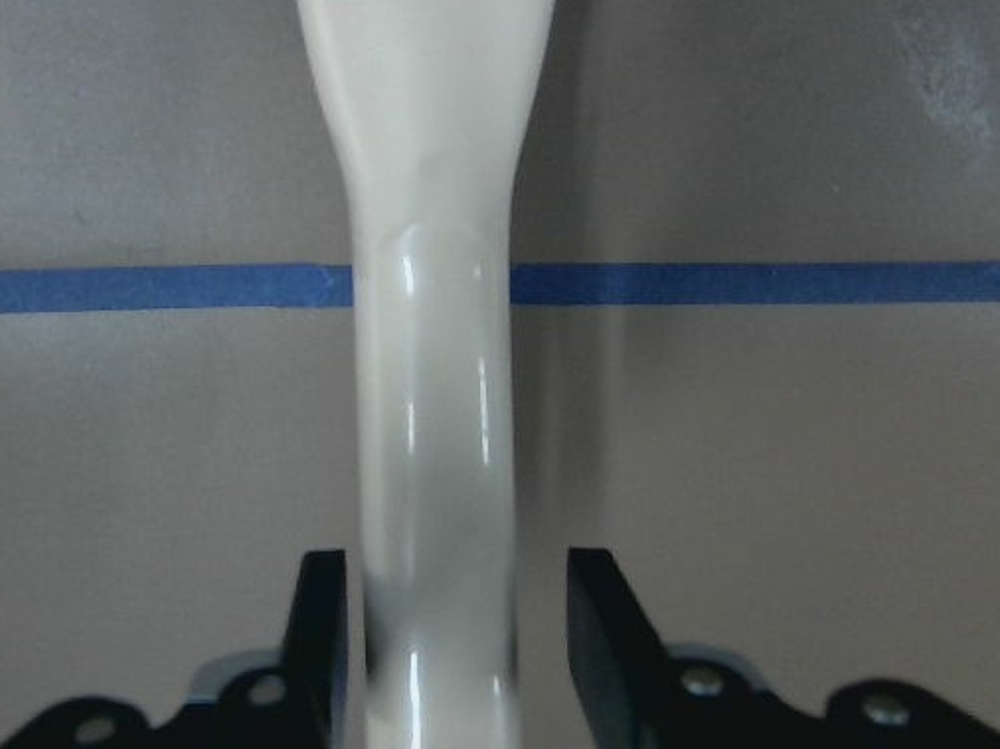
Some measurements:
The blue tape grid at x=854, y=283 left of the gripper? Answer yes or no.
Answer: no
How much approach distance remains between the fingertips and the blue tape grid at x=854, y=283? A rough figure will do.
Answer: 2in
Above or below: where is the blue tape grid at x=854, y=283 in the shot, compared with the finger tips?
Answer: above
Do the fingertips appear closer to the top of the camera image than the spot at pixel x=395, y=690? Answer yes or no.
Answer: yes
